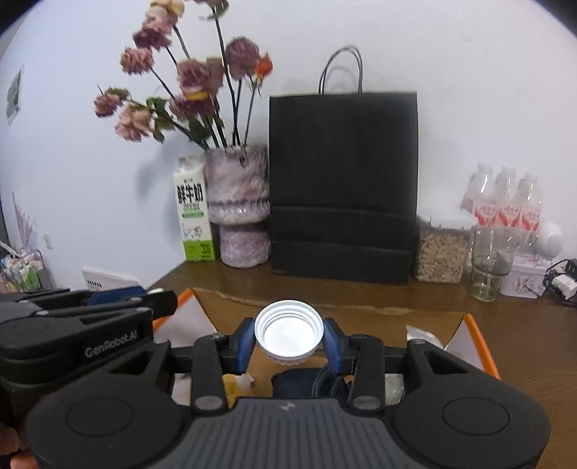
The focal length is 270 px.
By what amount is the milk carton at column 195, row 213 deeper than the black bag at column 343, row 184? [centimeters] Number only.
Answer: 12.0
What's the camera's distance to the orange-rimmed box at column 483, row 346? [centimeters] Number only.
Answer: 18.8
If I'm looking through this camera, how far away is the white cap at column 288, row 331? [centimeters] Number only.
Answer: 13.4
